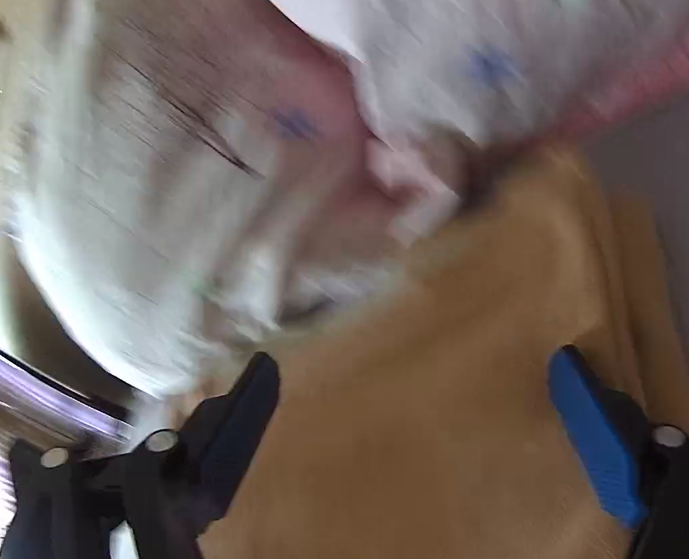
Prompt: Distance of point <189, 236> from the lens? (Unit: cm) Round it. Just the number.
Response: 26

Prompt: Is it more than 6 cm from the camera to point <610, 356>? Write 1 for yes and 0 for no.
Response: 1

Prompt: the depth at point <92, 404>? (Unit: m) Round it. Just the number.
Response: 0.89

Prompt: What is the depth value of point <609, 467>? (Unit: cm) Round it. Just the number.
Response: 7

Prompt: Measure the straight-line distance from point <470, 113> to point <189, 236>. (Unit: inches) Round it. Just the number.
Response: 7

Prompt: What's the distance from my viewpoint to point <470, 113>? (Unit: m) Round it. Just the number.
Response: 0.16

